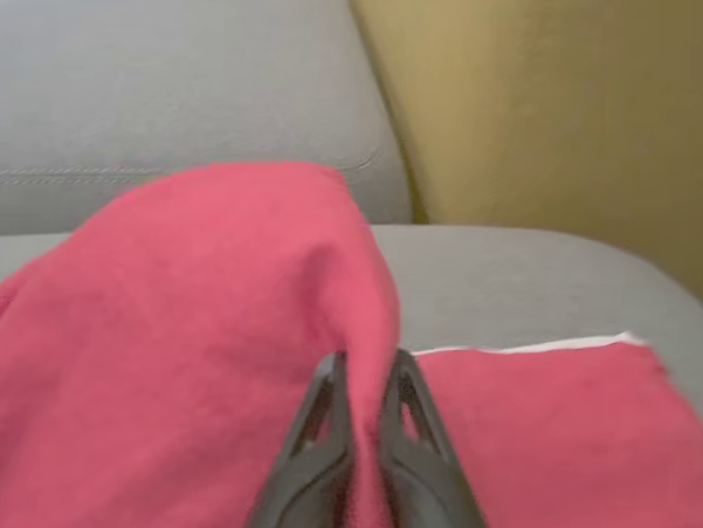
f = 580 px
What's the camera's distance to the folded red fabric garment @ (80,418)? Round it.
4 in
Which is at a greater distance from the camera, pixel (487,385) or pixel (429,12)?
Pixel (429,12)
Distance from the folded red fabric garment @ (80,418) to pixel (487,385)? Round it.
6 in
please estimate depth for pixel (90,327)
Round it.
5 in
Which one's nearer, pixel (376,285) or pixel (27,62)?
Pixel (376,285)
